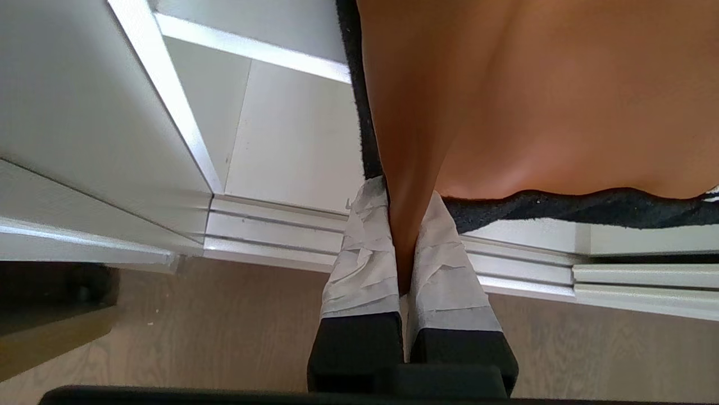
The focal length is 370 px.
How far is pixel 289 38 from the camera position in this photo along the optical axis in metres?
0.206

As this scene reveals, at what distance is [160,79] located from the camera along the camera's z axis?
0.756 ft

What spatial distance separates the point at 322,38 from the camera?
212mm

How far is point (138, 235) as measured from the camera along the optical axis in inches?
11.28

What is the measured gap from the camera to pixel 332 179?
67.3 centimetres

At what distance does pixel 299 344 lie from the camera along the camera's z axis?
69.2 cm

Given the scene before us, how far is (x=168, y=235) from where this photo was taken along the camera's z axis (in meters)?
0.381

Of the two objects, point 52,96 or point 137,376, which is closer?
point 52,96

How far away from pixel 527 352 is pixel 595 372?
218mm

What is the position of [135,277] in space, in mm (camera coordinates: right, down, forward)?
(-391, 123, 633)

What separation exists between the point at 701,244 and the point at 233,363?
2.621 ft

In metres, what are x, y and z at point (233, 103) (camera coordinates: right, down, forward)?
(-0.184, -0.151, 0.533)

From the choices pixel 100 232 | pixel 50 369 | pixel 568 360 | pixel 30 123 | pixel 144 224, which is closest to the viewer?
pixel 30 123

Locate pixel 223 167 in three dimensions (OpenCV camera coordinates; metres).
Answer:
(-0.203, -0.059, 0.542)

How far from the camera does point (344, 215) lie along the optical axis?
2.206 ft

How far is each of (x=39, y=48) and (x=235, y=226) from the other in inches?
19.73

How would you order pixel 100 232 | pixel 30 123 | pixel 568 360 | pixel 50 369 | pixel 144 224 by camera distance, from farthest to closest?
1. pixel 568 360
2. pixel 50 369
3. pixel 144 224
4. pixel 100 232
5. pixel 30 123

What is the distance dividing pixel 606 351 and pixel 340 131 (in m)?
0.867

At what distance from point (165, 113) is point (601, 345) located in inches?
42.56

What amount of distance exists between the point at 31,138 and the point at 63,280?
600 mm

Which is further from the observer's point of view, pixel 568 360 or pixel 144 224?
pixel 568 360

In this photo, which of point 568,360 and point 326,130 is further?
point 568,360

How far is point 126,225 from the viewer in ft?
0.840
